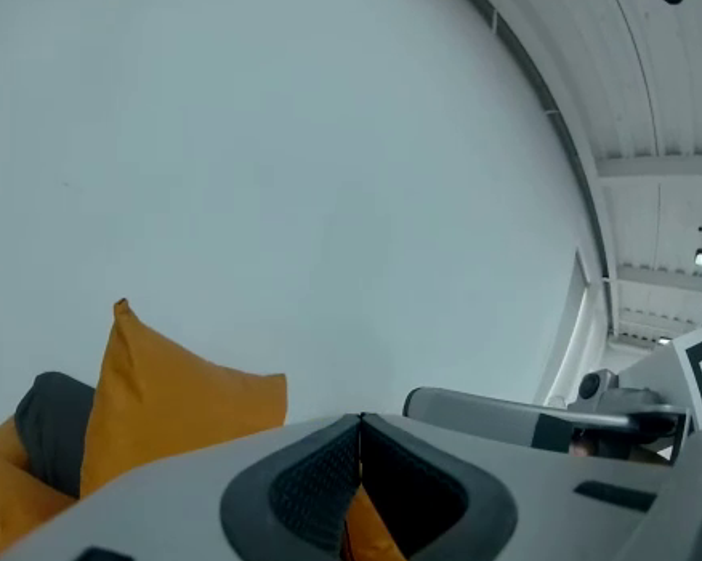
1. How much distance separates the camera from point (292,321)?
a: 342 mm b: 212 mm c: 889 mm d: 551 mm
d: 551 mm
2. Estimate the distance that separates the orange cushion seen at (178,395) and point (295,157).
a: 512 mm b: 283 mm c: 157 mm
a: 512 mm
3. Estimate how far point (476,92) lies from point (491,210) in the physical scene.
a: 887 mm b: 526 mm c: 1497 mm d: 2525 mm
b: 526 mm
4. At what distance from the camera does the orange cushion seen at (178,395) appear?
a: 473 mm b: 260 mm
b: 260 mm
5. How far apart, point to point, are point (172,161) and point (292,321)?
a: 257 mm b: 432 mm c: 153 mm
b: 432 mm
